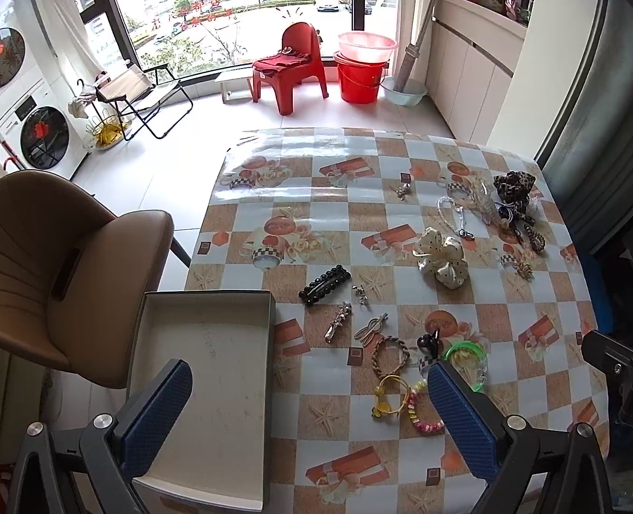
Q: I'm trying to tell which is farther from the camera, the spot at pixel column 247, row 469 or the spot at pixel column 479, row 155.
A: the spot at pixel column 479, row 155
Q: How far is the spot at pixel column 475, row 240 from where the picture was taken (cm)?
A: 44.7 cm
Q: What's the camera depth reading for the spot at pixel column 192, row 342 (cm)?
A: 36.7 cm
